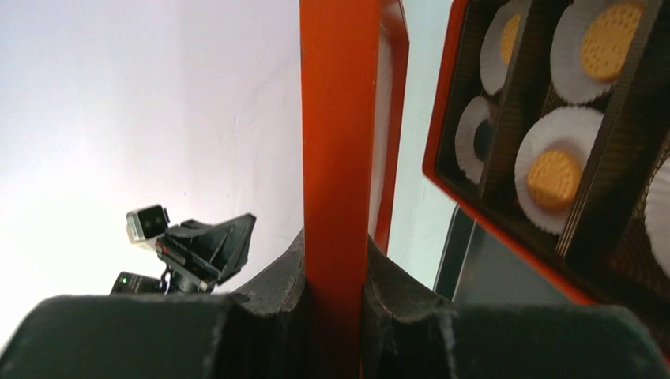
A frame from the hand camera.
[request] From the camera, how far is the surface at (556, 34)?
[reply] 264 mm
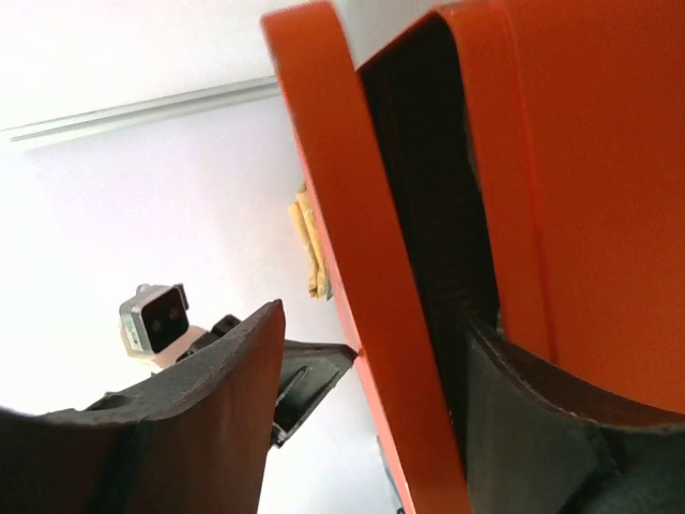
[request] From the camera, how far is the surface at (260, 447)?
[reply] 114 mm
